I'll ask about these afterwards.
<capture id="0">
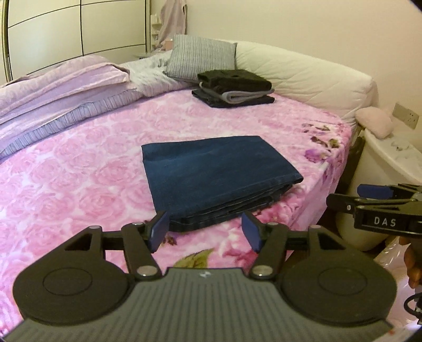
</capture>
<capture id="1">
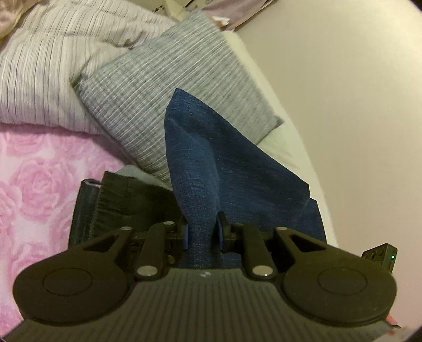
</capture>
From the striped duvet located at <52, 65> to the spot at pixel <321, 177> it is 29.6 in.
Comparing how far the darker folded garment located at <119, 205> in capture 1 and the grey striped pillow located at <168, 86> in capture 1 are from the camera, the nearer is the darker folded garment.
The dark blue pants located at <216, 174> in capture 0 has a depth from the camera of 15.4 in.
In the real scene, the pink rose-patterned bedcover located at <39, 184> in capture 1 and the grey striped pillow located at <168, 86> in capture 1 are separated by 11.5 in, point to point.
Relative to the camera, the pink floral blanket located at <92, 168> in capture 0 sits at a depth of 18.0 in.
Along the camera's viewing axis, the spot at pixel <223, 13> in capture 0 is 45.3 in out.
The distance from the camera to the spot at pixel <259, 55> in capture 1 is 31.0 in.
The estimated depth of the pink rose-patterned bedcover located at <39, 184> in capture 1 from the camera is 9.7 in.
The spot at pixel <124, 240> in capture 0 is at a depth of 3.2 in.
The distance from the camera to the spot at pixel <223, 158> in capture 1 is 7.6 in.
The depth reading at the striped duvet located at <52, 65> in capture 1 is 9.3 in.
